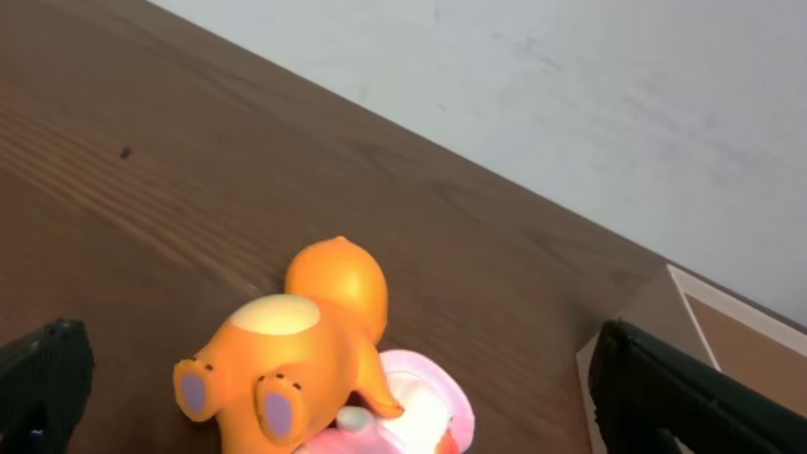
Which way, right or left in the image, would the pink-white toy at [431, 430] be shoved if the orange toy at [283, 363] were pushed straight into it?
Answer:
right
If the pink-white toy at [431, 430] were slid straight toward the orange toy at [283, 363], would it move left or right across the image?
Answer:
left
